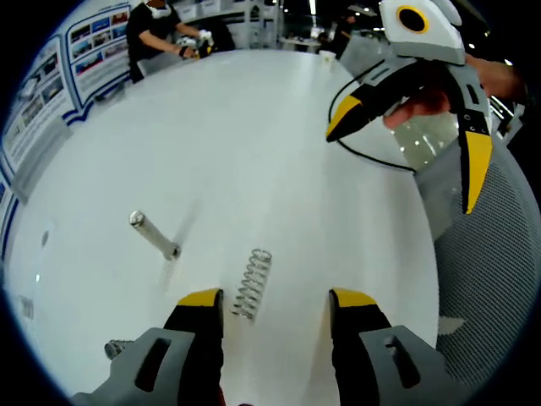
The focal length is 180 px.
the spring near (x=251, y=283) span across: 19 mm
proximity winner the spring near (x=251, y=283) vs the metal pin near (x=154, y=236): the metal pin
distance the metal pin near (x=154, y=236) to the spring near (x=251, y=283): 77 mm
